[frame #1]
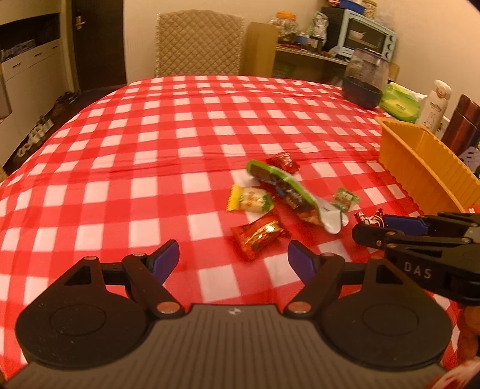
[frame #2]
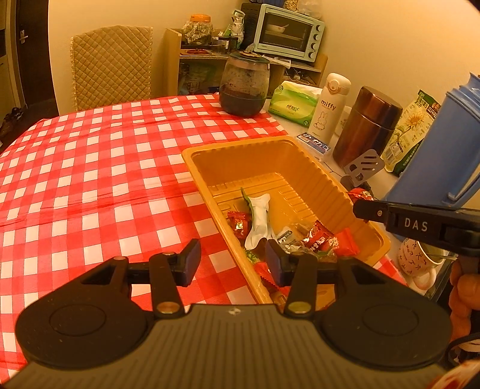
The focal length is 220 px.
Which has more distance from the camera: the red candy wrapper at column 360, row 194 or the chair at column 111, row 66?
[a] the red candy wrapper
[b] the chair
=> [b]
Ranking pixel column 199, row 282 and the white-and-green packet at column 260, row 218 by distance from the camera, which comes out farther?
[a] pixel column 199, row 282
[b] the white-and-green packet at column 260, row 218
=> [b]
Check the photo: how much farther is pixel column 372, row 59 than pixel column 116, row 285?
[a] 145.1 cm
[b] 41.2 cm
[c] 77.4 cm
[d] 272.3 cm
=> [c]
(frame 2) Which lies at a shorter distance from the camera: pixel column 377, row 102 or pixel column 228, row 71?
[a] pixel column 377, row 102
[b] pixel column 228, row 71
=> [a]
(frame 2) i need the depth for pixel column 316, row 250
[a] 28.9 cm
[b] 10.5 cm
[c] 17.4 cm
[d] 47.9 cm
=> [a]
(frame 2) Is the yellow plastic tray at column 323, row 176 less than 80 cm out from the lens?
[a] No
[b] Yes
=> [b]
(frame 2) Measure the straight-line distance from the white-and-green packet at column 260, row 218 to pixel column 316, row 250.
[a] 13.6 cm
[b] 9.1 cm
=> [b]
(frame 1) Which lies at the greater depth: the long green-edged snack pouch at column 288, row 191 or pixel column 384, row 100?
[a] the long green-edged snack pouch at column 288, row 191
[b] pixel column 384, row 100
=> [b]
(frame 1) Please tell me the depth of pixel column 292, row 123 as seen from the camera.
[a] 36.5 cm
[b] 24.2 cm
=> [a]
